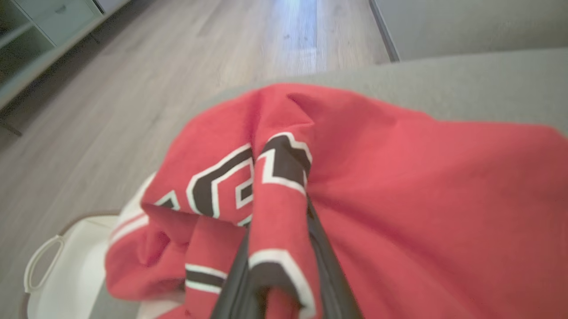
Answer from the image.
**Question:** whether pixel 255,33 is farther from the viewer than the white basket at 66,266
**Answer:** yes

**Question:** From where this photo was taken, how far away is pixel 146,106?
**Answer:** approximately 95.3 centimeters

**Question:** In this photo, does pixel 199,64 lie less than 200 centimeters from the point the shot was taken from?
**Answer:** yes

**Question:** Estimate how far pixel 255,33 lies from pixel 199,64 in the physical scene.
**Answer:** approximately 34.9 centimeters

